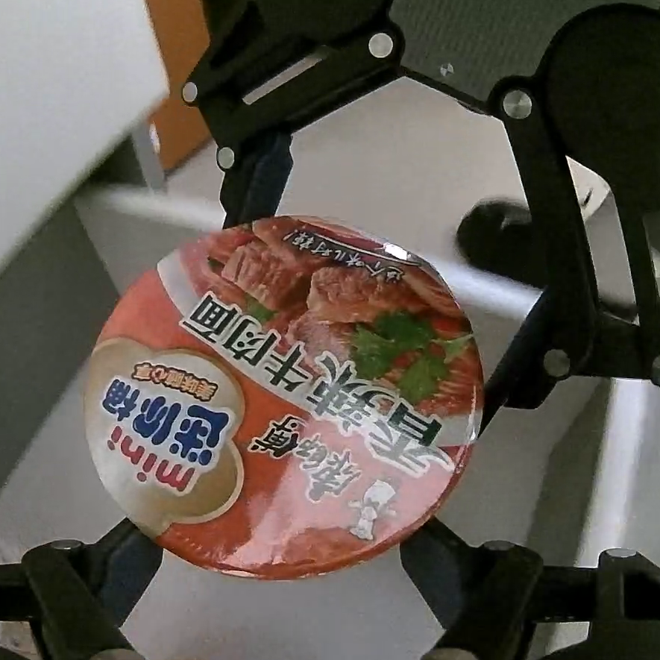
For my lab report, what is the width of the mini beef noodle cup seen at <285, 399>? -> 100mm
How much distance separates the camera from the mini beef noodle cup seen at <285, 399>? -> 134mm
